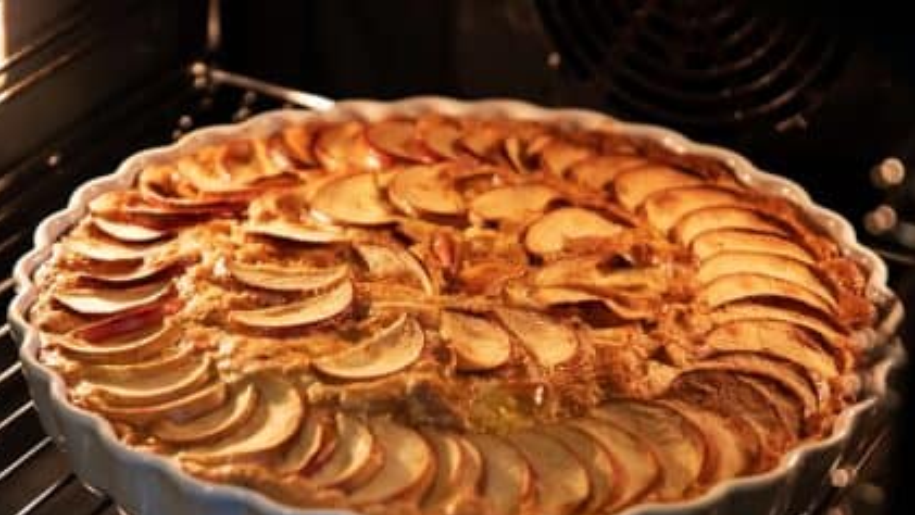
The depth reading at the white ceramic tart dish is 1092mm.
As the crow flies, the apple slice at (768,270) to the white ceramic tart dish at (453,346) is 120mm.
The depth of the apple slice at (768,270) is 1136mm.
